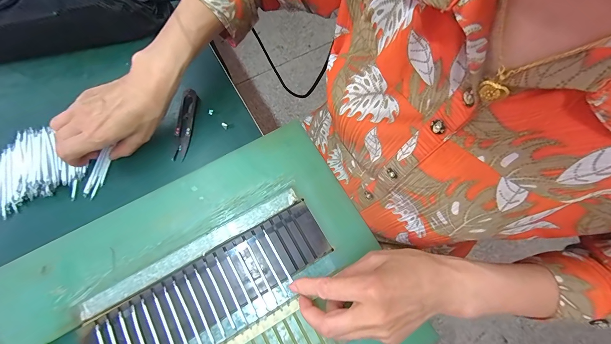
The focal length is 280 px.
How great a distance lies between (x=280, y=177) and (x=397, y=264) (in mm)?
168

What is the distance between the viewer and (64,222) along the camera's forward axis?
1.051ft

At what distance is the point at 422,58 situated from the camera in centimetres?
21.7

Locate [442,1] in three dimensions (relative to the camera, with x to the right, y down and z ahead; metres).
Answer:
(0.082, -0.102, 0.166)

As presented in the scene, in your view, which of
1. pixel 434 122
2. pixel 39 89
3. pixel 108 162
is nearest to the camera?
pixel 434 122

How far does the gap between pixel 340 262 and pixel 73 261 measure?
294mm

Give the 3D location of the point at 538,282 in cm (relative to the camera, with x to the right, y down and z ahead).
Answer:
(20.6, 9.8, 24.5)

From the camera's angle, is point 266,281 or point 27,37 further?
point 27,37

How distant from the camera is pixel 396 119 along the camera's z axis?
0.844 feet

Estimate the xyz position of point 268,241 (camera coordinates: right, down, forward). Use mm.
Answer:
(-43, 79, 316)

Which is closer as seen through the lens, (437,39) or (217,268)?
(437,39)

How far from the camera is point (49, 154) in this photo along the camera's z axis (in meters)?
0.333

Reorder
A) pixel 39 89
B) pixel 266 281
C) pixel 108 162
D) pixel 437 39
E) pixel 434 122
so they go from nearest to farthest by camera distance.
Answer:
pixel 437 39, pixel 434 122, pixel 266 281, pixel 108 162, pixel 39 89

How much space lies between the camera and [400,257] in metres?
0.252

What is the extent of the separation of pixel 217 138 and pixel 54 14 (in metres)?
0.269

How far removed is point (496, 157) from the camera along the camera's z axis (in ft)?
0.683

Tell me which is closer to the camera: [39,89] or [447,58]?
[447,58]

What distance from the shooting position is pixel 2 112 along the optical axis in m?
0.367

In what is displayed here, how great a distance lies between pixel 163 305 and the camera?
29.0cm

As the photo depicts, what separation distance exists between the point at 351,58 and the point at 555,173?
0.600ft

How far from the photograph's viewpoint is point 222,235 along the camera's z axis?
1.044 ft

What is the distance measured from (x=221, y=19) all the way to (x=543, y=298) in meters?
0.441

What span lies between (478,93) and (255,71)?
4.095ft
